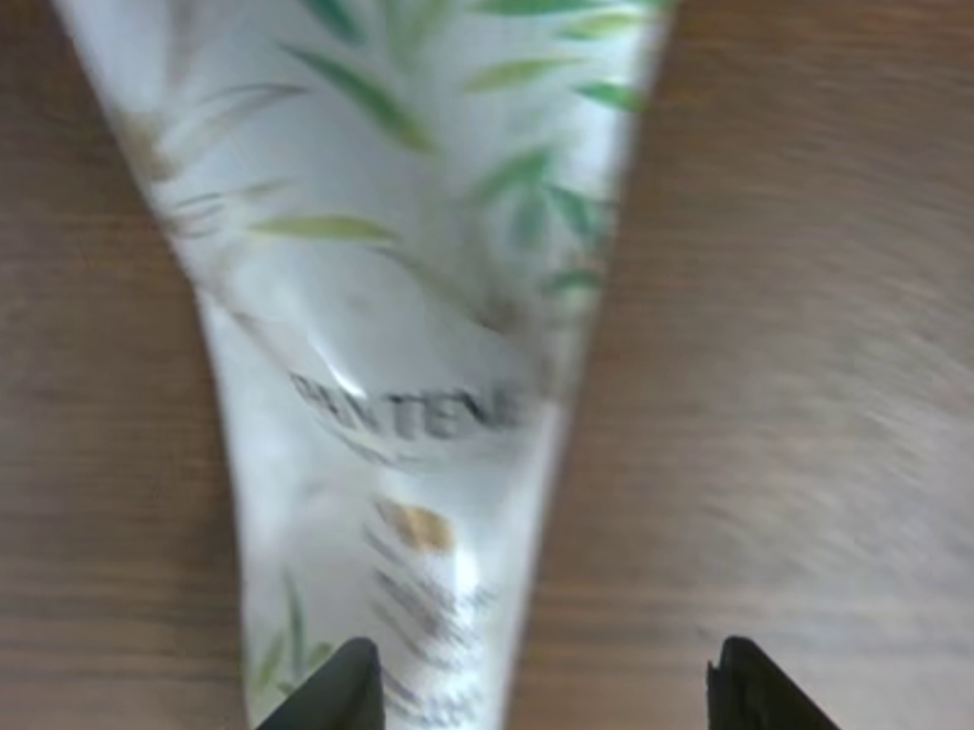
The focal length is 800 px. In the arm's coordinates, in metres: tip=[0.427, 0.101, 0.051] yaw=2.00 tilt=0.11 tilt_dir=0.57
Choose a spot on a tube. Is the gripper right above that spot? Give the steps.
Tube: at (372, 106)
Going straight down, the gripper lands at: (531, 441)
Offset right in the picture ≈ -0.021 m
Offset up in the picture ≈ 0.058 m
Picture right, in the arm's axes = (cos(yaw), sin(yaw)) = (cos(2.00), sin(2.00)) = (-0.416, 0.909)
Picture up, in the arm's axes = (-sin(yaw), cos(yaw)) = (-0.909, -0.416)
Move = offset right × picture right + offset up × picture up = -0.021 × (-0.416, 0.909) + 0.058 × (-0.909, -0.416) = (-0.044, -0.043) m
Goal = tip + move = (0.427, 0.101) + (-0.044, -0.043) = (0.383, 0.058) m
Length of the move = √((-0.044)² + (-0.043)²) = 0.062 m
Lined up (within 0.02 m)? 0.062 ≥ 0.02, so no
